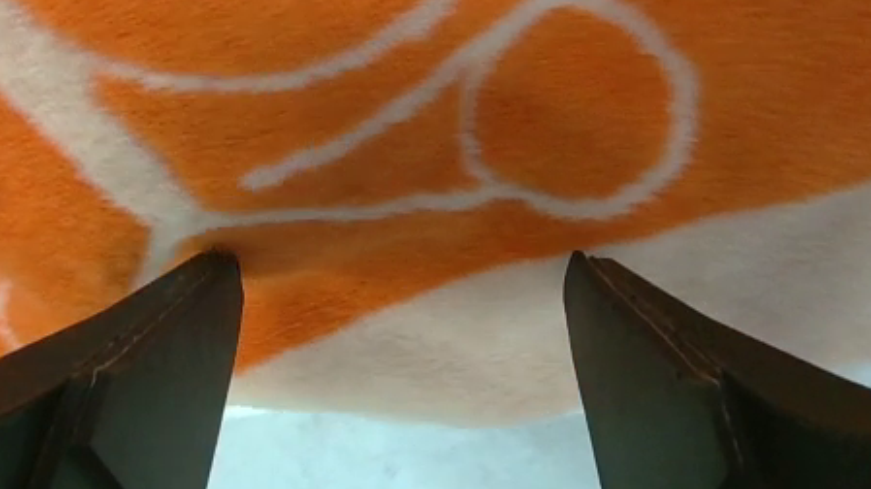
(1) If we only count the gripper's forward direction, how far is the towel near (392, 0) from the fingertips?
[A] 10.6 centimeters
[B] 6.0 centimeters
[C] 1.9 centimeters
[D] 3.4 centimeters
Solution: C
